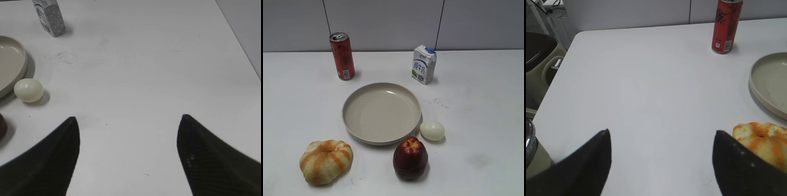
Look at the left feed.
1. Along the direction of approach, how far does the apple @ (2,126) lie ahead of the tips? Roughly is fine. Answer in a sentence.
Measured along the approach axis, the fingertips are short of the apple @ (2,126) by 200 mm.
2. how far left-right is the apple @ (2,126) relative to the hand
Roughly is fine. Answer in a sentence.
The left-right offset of the apple @ (2,126) with respect to the end effector is 218 mm to the left.
